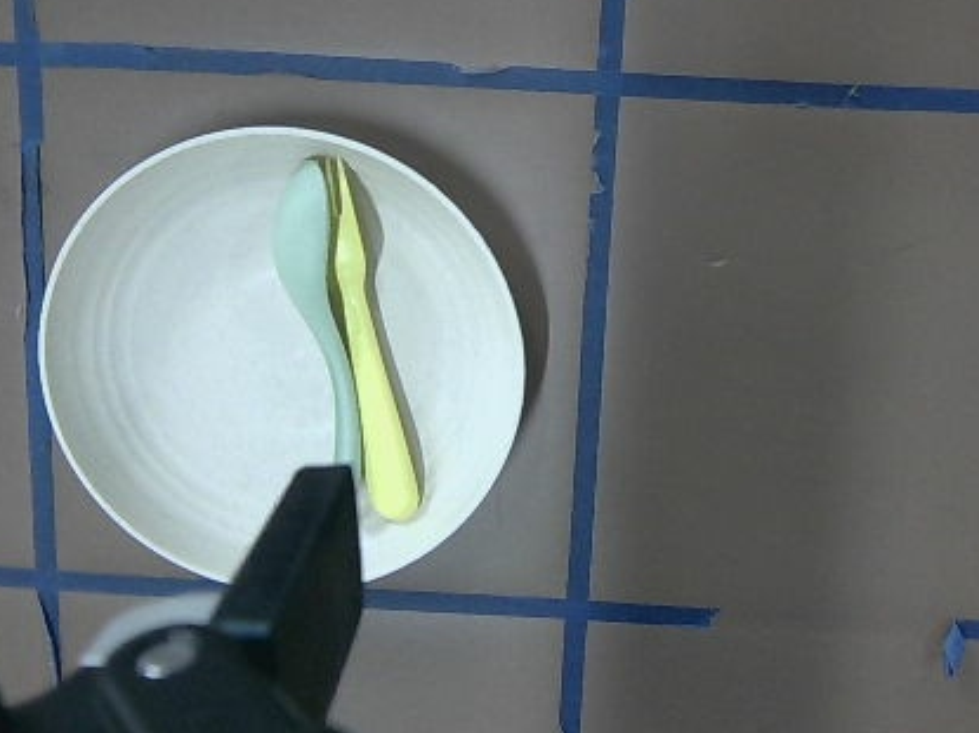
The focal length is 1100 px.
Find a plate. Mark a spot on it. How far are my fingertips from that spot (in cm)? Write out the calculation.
Where the fingertips would meet: pixel (686, 492), depth: about 15.9 cm
Plate: pixel (163, 368), depth: about 48.0 cm
Forward = object depth - fingertip depth = 48.0 - 15.9 = 32.1 cm
Right of the fingertips: about -20.4 cm
Down from the fingertips: about 2.4 cm
Distance = sqrt(forward^2 + right^2 + down^2) = sqrt(32.1^2 + (-20.4)^2 + 2.4^2) = 38.1 cm
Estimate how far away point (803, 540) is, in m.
0.490
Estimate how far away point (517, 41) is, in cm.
45.2
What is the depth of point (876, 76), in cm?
45.2
